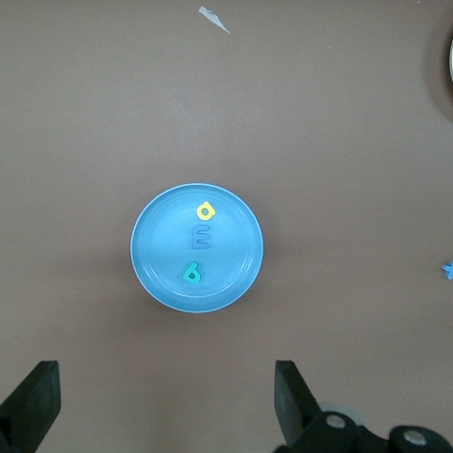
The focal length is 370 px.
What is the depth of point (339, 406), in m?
0.613
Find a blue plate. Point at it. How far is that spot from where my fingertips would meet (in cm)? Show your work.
Where the fingertips would meet: at (168, 368), depth ≈ 16.4 cm
Blue plate: at (195, 244), depth ≈ 56.1 cm
Forward = object depth - fingertip depth = 56.1 - 16.4 = 39.7 cm
Right of the fingertips ≈ 1.7 cm
Down from the fingertips ≈ -4.1 cm
Straight-line distance = sqrt(forward^2 + right^2 + down^2) = sqrt(39.7^2 + 1.7^2 + (-4.1)^2) = 39.9 cm
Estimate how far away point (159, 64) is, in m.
0.526
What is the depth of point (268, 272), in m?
0.577
